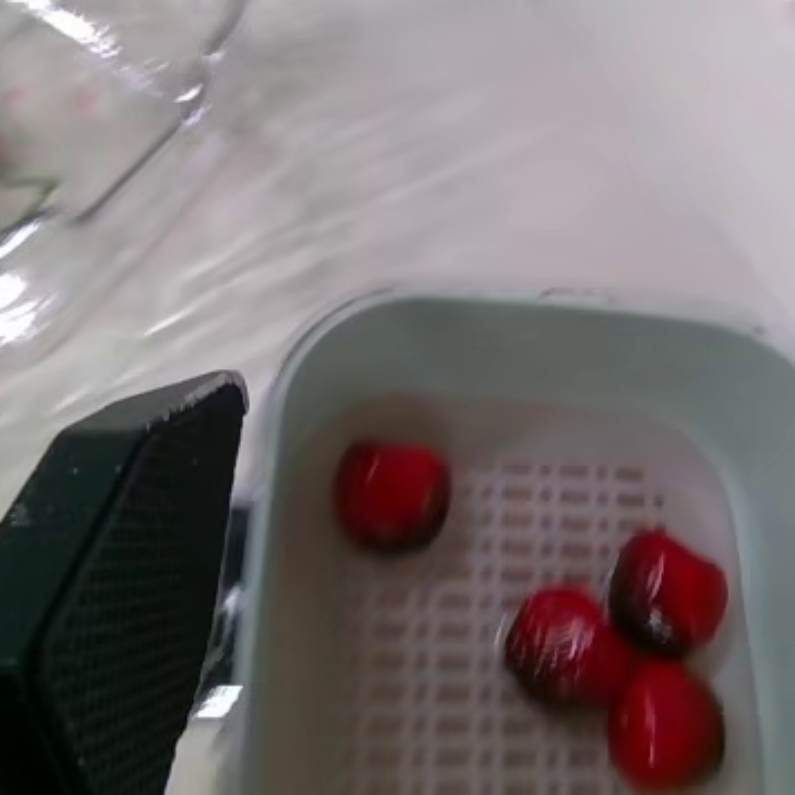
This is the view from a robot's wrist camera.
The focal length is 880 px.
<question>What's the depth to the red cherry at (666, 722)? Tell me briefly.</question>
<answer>Along the camera's viewing axis, the red cherry at (666, 722) is 8.7 inches out.</answer>
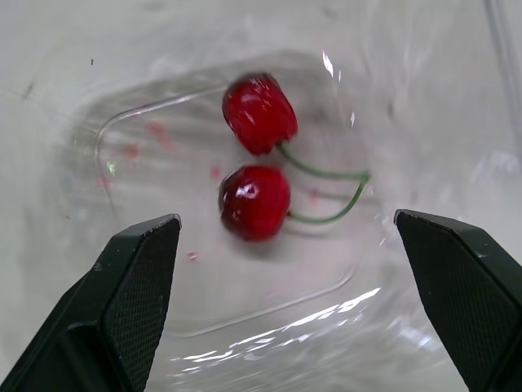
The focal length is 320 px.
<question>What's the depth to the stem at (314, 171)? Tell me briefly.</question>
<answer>Along the camera's viewing axis, the stem at (314, 171) is 5.5 inches out.</answer>
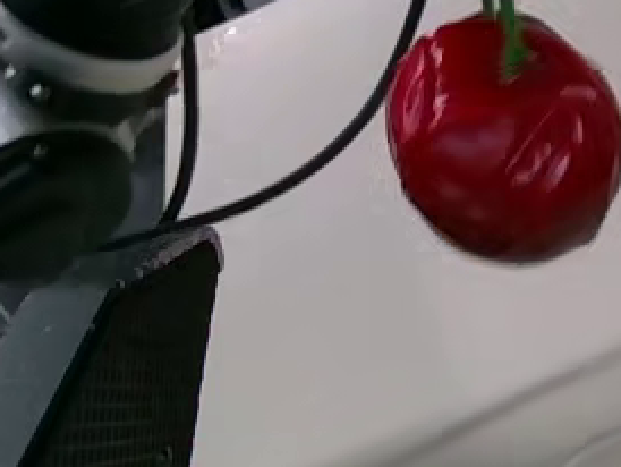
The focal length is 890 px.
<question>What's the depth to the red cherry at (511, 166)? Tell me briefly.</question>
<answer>Along the camera's viewing axis, the red cherry at (511, 166) is 3.9 inches out.</answer>
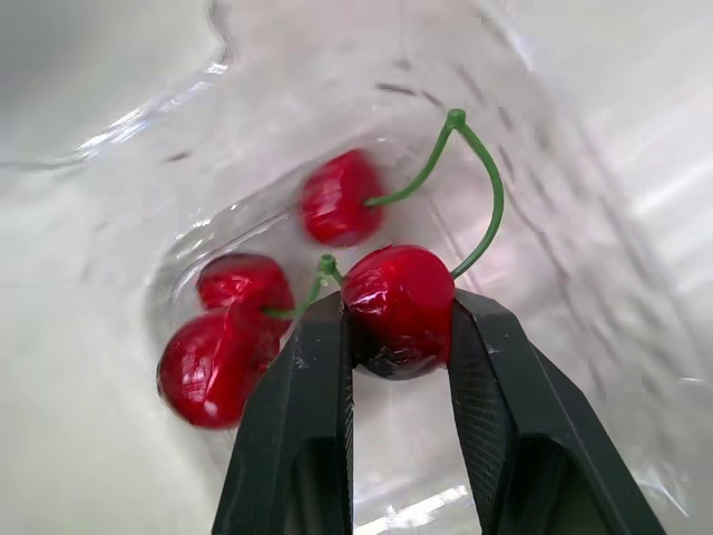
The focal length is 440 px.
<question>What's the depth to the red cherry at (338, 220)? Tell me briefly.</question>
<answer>Along the camera's viewing axis, the red cherry at (338, 220) is 5.0 inches out.</answer>
